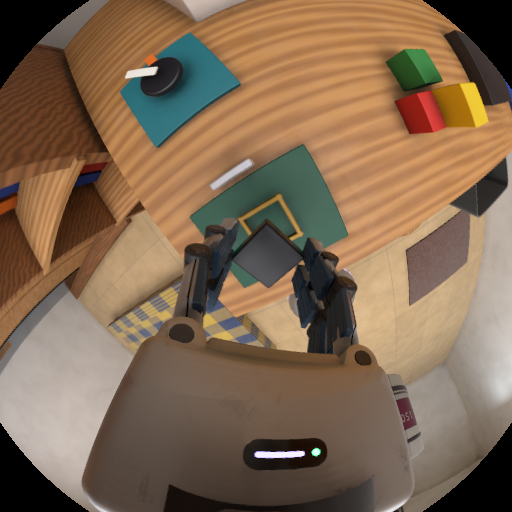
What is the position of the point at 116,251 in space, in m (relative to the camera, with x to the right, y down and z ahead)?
(-1.179, -0.038, 1.244)

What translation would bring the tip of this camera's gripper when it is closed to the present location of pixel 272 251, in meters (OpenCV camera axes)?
(0.004, -0.009, 0.000)

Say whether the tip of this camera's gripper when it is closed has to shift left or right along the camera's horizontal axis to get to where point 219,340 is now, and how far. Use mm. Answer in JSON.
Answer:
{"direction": "left", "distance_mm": 21}

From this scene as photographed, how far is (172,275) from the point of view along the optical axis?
1.30 meters

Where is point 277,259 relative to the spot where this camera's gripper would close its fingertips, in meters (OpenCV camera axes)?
(0.009, -0.003, 0.003)

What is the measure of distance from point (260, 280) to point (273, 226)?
0.163 feet

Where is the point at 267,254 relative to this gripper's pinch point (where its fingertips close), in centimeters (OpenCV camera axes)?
(0.0, -0.7, 0.1)

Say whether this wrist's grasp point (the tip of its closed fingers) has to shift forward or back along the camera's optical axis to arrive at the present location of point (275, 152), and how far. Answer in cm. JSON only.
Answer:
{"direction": "forward", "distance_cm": 5.4}

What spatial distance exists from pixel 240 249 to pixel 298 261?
49mm

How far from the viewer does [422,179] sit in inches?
7.45

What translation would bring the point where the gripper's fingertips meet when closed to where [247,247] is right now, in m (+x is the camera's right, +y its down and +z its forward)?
(-0.016, -0.012, 0.000)

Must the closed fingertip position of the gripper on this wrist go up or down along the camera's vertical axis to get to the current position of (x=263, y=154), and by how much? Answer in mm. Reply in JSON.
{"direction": "up", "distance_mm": 132}

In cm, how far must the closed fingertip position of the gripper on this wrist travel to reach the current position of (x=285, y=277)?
14.5

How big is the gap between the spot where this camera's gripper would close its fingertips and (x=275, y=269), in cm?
1.2

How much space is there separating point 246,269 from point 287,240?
0.04 meters

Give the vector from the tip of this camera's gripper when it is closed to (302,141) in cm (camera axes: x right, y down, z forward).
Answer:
(4.9, -14.8, 4.4)

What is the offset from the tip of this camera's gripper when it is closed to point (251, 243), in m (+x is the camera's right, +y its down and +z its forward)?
(-0.013, -0.015, -0.002)

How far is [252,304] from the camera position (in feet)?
1.04

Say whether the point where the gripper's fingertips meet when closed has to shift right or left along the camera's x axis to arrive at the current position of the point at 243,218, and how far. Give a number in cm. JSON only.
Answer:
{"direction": "left", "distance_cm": 2.5}

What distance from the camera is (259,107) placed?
0.17 m
